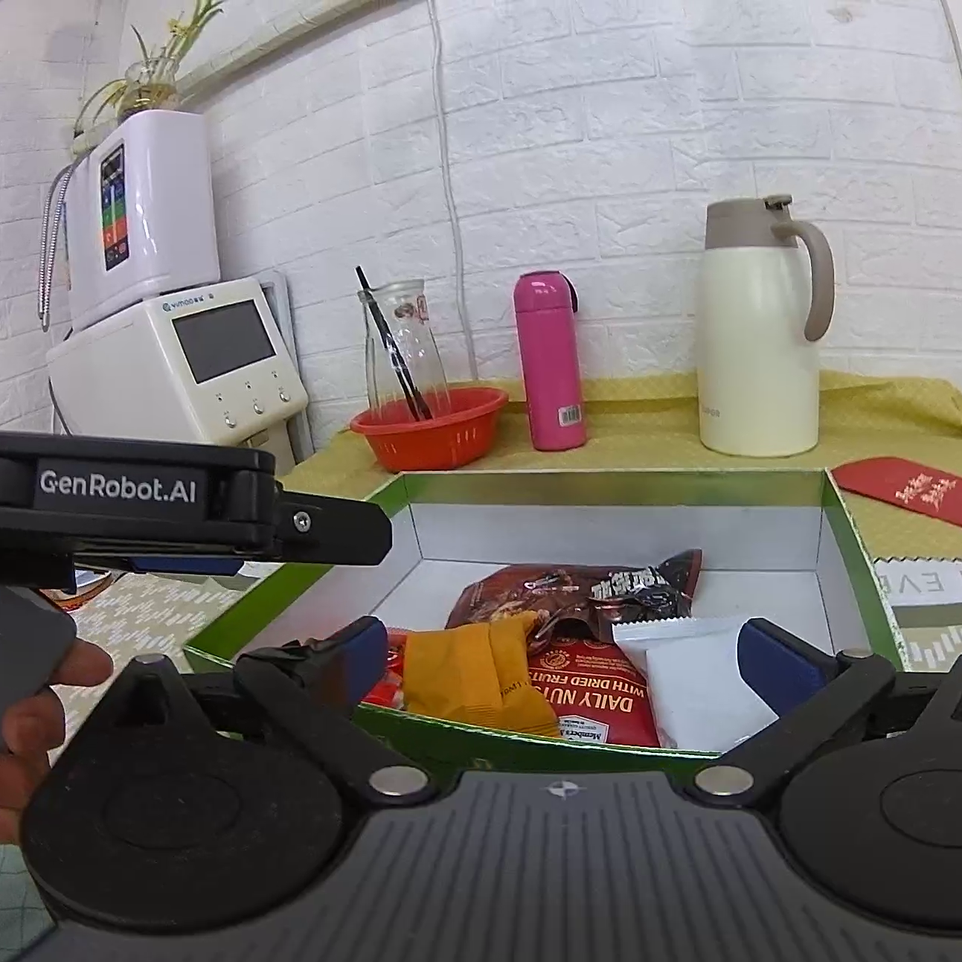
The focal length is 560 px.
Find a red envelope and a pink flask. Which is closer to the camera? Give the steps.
Red envelope: at (951, 501), depth ≈ 37.9 cm
Pink flask: at (550, 361), depth ≈ 59.5 cm
Compare the depths: 37.9 < 59.5
Closer: red envelope
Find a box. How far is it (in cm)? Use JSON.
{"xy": [852, 544], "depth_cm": 22.7}
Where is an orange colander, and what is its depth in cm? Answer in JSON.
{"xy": [430, 428], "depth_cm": 55.9}
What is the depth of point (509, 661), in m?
0.221
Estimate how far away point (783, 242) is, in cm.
47.0
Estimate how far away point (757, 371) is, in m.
0.509
